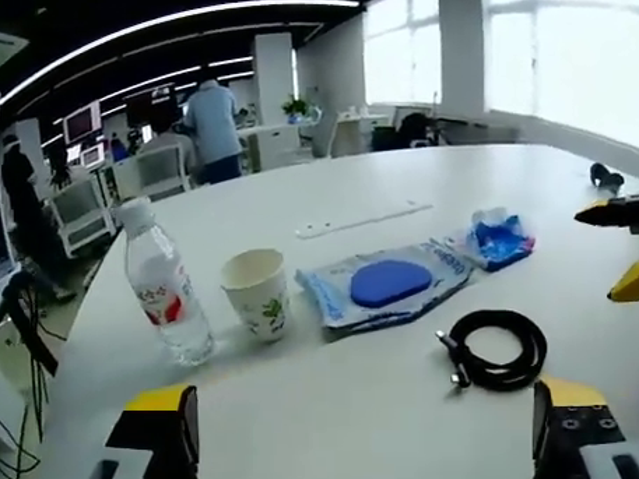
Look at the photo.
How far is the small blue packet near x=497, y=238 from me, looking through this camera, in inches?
17.4 inches

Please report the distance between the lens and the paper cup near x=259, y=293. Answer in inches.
10.3 inches

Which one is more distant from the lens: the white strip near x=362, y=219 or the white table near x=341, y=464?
the white strip

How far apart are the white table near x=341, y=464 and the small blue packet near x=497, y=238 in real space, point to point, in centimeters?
39.9 centimeters

